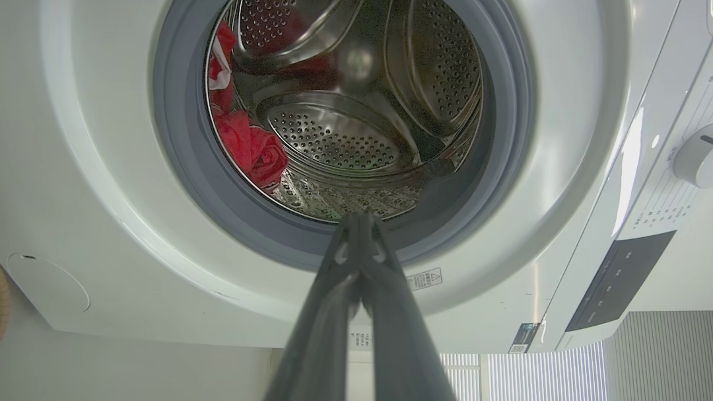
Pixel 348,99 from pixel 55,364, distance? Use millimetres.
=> Roughly 692 millimetres
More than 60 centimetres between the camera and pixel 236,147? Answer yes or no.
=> No
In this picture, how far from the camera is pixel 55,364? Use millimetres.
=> Roughly 516 millimetres
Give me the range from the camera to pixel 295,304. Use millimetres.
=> Roughly 428 millimetres
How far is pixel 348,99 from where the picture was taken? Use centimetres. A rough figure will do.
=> Roughly 68 centimetres
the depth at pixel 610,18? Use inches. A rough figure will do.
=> Roughly 9 inches
